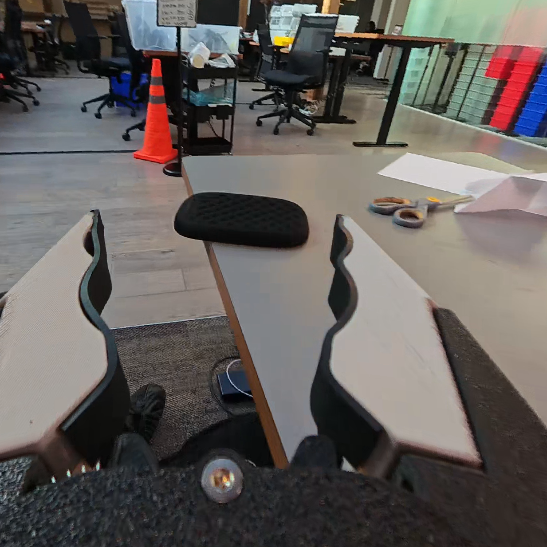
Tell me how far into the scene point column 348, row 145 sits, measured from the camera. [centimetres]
359
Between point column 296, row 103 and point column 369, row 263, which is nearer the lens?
point column 369, row 263
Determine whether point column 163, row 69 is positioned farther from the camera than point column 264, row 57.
No
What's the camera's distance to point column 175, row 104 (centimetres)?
292
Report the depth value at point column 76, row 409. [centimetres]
6
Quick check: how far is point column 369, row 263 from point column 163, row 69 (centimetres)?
320
